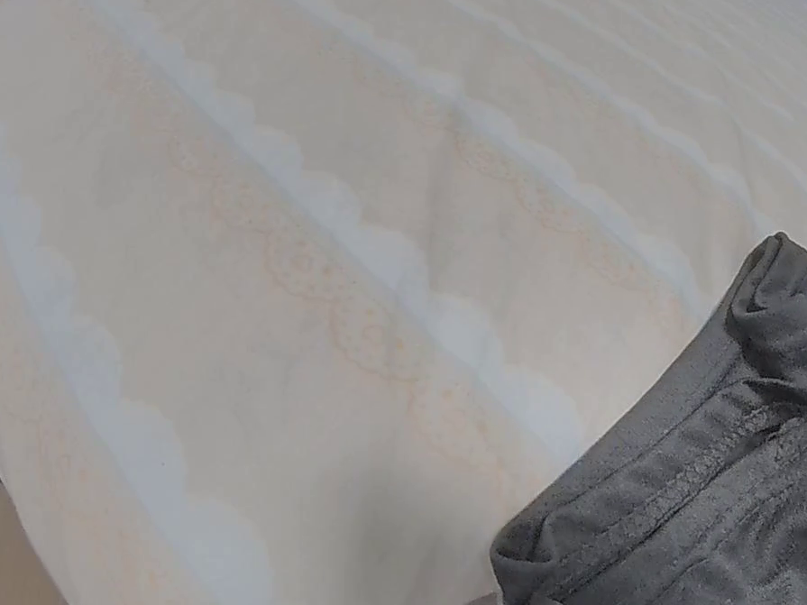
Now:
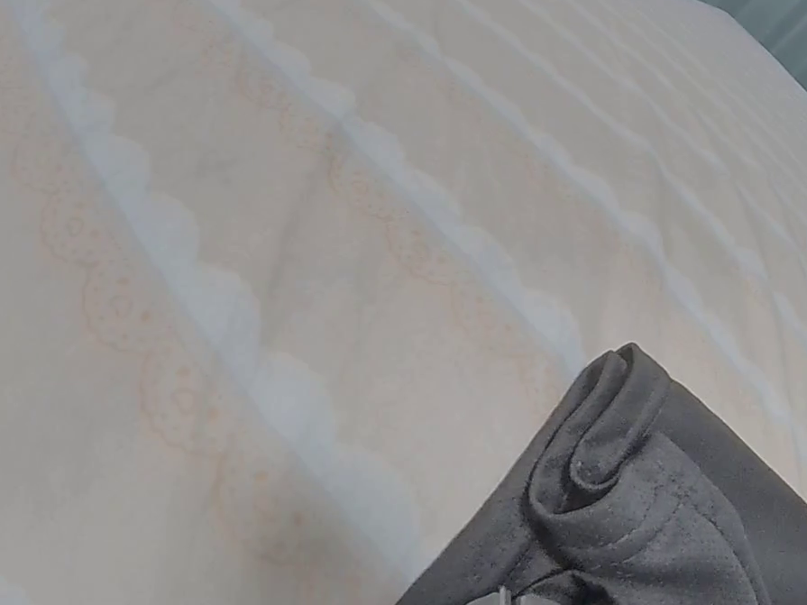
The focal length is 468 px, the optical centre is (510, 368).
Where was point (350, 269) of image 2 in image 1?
[492, 223]
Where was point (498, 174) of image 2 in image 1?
[598, 138]
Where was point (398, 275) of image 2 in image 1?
[533, 227]
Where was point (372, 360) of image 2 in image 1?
[525, 296]
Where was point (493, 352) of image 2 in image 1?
[622, 287]
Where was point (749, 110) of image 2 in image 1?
out of view
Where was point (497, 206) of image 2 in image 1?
[603, 165]
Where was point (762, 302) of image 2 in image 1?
out of view
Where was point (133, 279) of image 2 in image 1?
[309, 240]
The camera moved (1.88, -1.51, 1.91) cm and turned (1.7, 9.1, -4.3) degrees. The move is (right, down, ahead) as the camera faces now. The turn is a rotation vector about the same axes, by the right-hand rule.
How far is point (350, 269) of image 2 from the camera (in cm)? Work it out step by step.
Match in image 1: (492, 223)
Lens distortion: small
With the camera's turn undone = (492, 223) rotated by (-1.7, -9.1, 4.3) degrees = (428, 232)
Disparity in x = 428 − 350 = 78 px
Pixels from centre = 428 − 510 = -82 px
Depth = (focal length × move right − pixels from centre × move ahead) / disparity = (468 × 1.88 − (-82) × 1.91) / 78 = (879.84 − (-156.62)) / 78 = 1036.46 / 78 = 13.3 cm
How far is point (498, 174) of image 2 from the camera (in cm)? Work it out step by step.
Match in image 1: (598, 138)
Lens distortion: too large to triangulate
Depth by eye ≈ 17.2 cm
